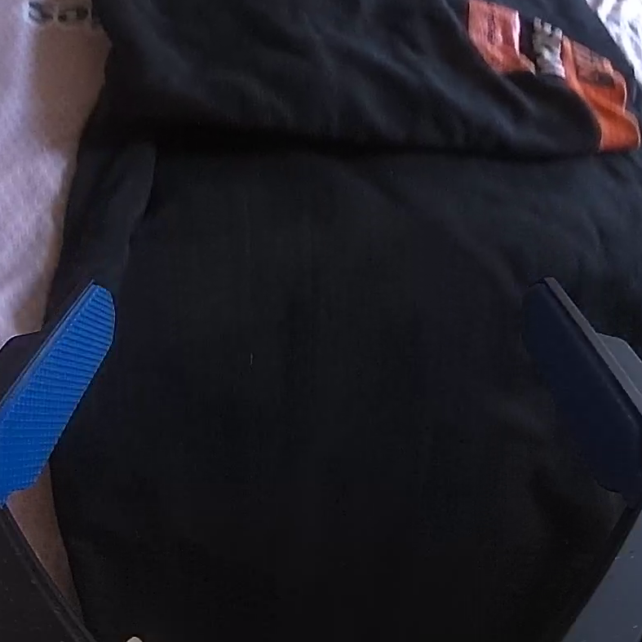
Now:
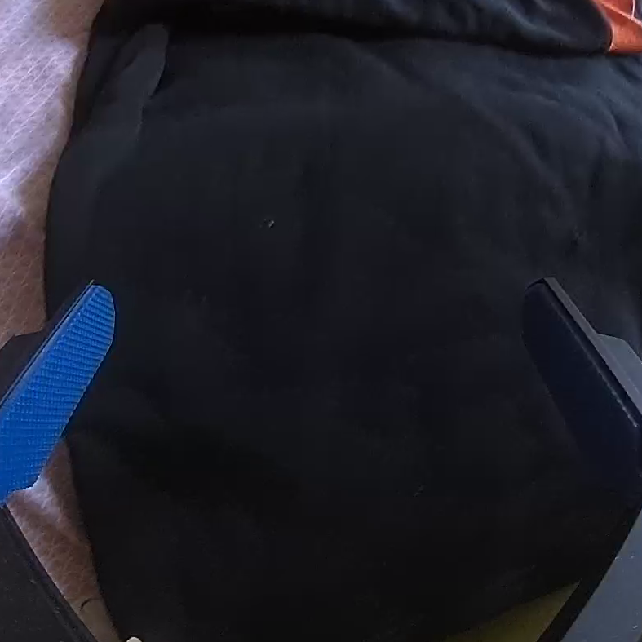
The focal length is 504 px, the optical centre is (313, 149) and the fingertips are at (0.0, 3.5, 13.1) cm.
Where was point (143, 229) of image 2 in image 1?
[132, 364]
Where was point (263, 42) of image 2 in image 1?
[248, 163]
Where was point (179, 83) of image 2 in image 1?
[166, 210]
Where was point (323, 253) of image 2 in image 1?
[302, 387]
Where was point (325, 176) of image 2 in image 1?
[306, 312]
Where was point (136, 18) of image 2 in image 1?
[124, 133]
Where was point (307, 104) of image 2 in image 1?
[291, 236]
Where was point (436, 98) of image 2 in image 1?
[418, 223]
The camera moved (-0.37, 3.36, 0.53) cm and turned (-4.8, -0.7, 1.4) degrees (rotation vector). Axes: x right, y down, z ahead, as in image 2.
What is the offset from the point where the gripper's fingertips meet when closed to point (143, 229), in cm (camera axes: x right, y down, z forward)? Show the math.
Match in image 1: (132, 364)
Lens distortion: too large to triangulate
Depth ≈ 14.1 cm
Right of the camera ≈ -5.0 cm
Down from the camera ≈ 2.4 cm
From the fingertips = (right, down, depth) - fingertips = (-5.0, 2.4, 14.1) - (0.0, 3.5, 13.1) = (-5.0, -1.1, 1.0) cm
Between the fingers? maybe
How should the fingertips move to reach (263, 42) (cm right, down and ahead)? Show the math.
Match in image 1: (248, 163)
Lens distortion: small
Corrected for the turn = (248, 163) rotated by (4.8, 0.7, -1.4) degrees = (254, 122)
Shift in y = 122 - 42 = 80 px
Pixels from centre = 122 - 149 = -27 px
Depth = (focal length * move down - pixels from centre * move ahead) / shift = (504 * 3.36 - (-27) * 0.53) / 80 = (1693.44 - (-14.31)) / 80 = 1707.75 / 80 = 21.3 cm
Right of the camera = (x - centre x) * depth / focal length = (263 - 313) * 21.3 / 504 = -2.1 cm
Down from the camera = (y - centre y) * depth / focal length = (42 - 149) * 21.3 / 504 = -4.5 cm
From the fingertips = (right, down, depth) - fingertips = (-2.1, -4.5, 21.3) - (0.0, 3.5, 13.1) = (-2.1, -8.0, 8.2) cm
Between the fingers? no
